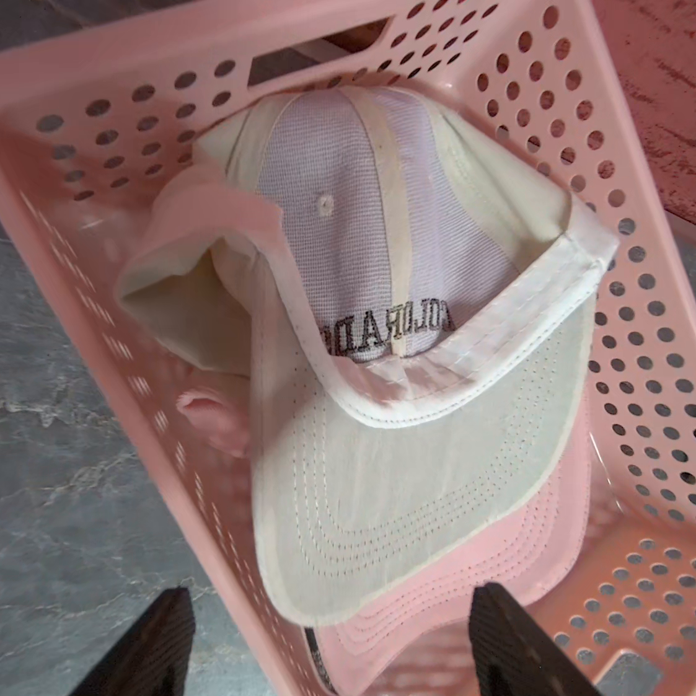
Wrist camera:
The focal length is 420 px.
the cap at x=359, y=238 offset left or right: right by 11 mm
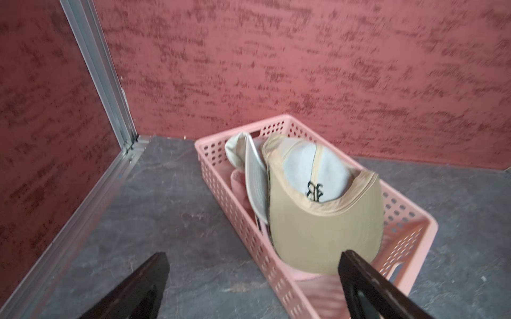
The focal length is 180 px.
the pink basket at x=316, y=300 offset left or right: right by 88 mm
